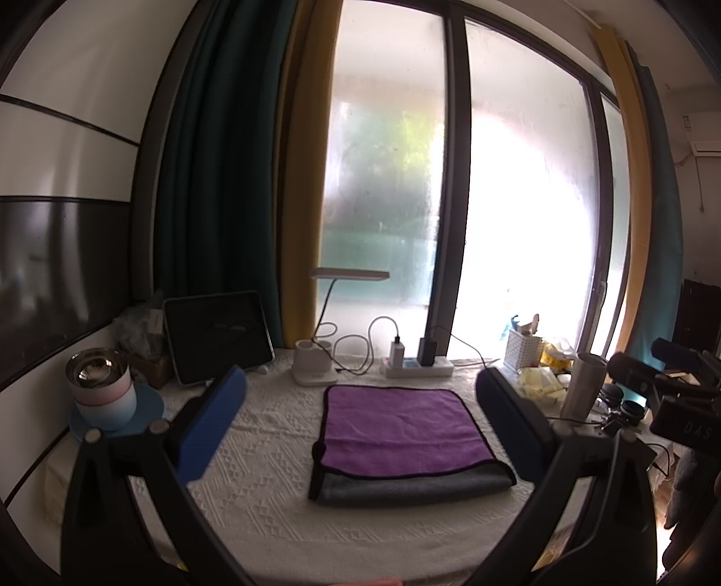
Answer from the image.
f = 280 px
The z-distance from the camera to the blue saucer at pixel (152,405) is 33 cm.
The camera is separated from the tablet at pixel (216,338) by 54 cm.
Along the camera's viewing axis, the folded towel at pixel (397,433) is 44 cm out.
